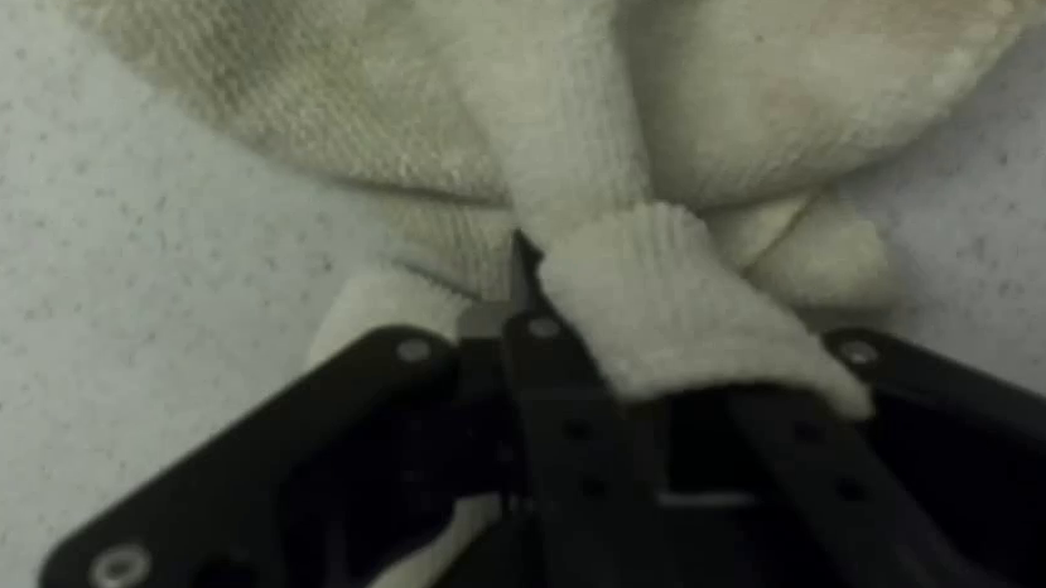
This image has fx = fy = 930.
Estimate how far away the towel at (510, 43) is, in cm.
16.1
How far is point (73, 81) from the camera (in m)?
0.188
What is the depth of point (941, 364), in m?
0.117
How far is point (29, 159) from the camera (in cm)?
19.6
